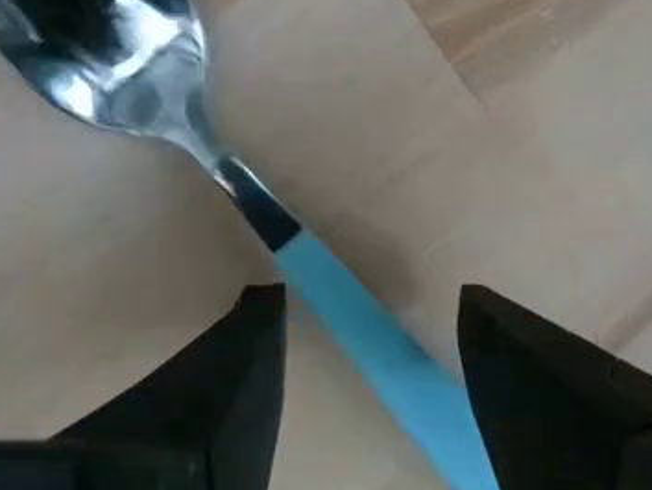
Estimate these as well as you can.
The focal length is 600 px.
### After a vertical cut through the gripper's center, which piece, right or left, should I keep to get rid of the silver spoon at (84,12)?
right

### From the camera's view, which side of the silver spoon at (84,12) should I push, right or left, to slide it away from the light blue handle at (420,392)?
right

### If you crop this photo from the bottom edge upward, is the light blue handle at (420,392) the last of the two to be cut away, compared with the silver spoon at (84,12)?
no

